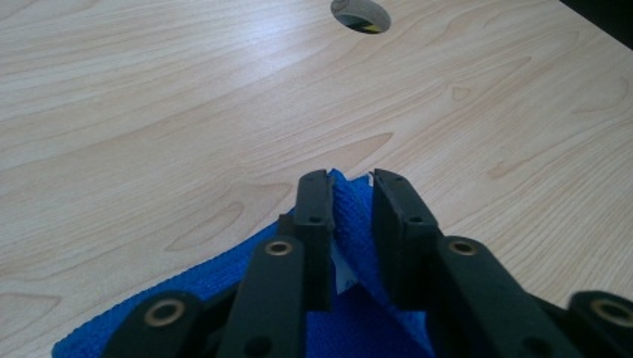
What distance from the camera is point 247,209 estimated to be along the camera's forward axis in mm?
149

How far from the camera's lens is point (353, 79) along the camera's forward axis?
0.211 metres

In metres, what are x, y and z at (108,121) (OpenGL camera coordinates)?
(-0.102, 0.028, -0.158)

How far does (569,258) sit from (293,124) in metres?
0.165

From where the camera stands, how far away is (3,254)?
0.119 meters

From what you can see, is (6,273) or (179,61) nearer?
(6,273)

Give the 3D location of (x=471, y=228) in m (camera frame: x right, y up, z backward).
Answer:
(0.080, -0.026, -0.168)

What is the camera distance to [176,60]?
0.617 ft

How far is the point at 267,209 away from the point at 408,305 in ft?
0.282

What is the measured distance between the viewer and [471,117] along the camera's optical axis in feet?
0.708

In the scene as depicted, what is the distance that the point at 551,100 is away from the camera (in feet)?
0.808

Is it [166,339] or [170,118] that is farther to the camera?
[170,118]

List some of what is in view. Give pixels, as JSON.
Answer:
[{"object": "cloth", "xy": [224, 275]}]

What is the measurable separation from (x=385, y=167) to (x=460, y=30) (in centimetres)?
17.4

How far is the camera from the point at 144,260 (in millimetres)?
128

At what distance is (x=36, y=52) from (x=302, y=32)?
6.03 inches

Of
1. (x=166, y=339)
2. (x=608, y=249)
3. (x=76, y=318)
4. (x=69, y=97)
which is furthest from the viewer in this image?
(x=608, y=249)

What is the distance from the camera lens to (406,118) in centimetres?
20.2
